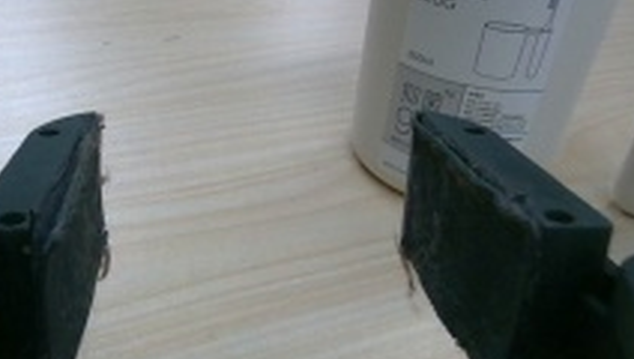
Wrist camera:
Input: Distance to point column 124, row 4 exceeds distance to point column 390, row 175 by how much? I need it in cm.
Output: 10.9
Input: Distance to point column 213, row 67 exceeds distance to point column 336, row 276 by how much? I need it in cm.
Output: 9.9
Input: Distance to point column 294, row 213 exceeds distance to point column 225, row 351 by how much? I need it in cm.
Output: 5.1
Input: What distance is point column 109, row 76 from the camera at? I need it in cm.
Output: 26.9
Input: I'm wondering how far point column 109, row 76 is from point column 124, row 4. I need it in cm.
Output: 8.9
